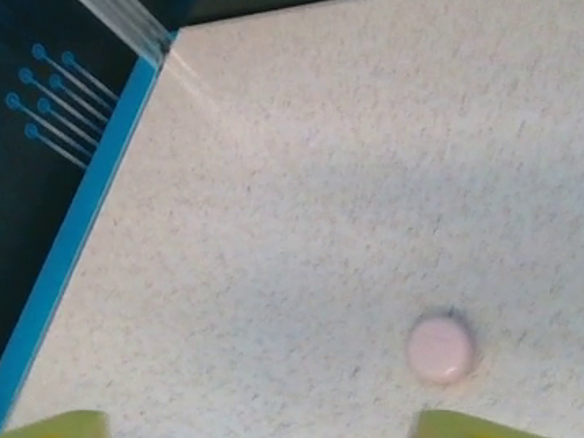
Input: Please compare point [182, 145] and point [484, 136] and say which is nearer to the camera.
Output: point [484, 136]
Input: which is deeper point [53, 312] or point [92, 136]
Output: point [92, 136]
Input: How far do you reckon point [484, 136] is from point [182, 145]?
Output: roughly 0.357 meters
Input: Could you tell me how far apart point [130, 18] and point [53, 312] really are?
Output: roughly 0.412 meters
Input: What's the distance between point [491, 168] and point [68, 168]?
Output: roughly 0.545 meters
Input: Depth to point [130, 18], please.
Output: roughly 0.869 meters
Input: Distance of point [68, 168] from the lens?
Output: roughly 0.831 meters
